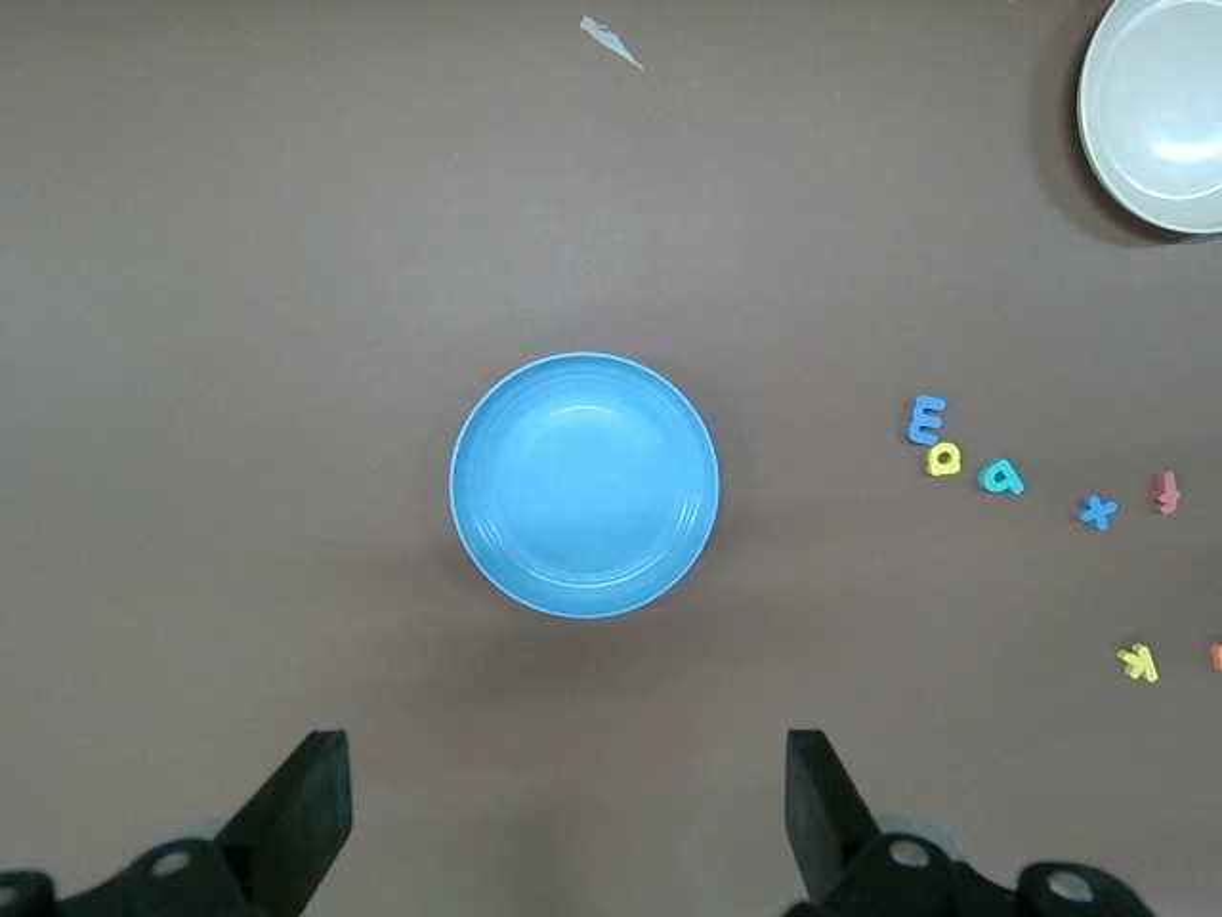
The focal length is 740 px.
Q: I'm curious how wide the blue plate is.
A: ~19.6 cm
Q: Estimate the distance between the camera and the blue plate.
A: ~55.9 cm
